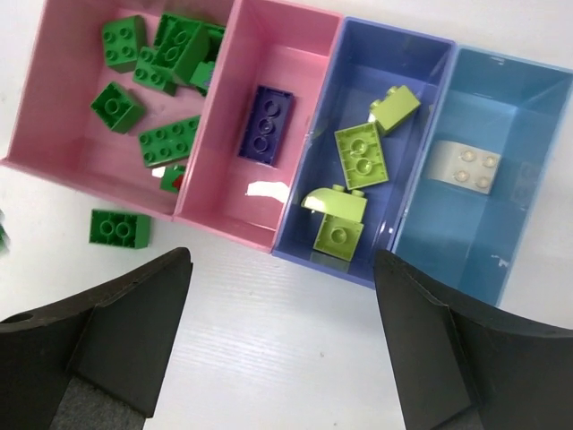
Q1. Which is closest to the camera between the beige brick located at column 466, row 167 and the loose green brick located at column 119, row 228?
Options: the beige brick | the loose green brick
A1. the beige brick

Q2. Which is closest to the camera between the tray located at column 225, row 231 and the purple brick located at column 266, row 122?
Options: the purple brick | the tray
A2. the tray

Q3. Which is closest to the camera between the point at column 368, row 275 and the point at column 318, row 371?
Options: the point at column 368, row 275 | the point at column 318, row 371
A3. the point at column 368, row 275

Q4. Which is closest to the camera between the point at column 479, row 23 and the point at column 466, row 58?
Options: the point at column 466, row 58 | the point at column 479, row 23
A4. the point at column 466, row 58

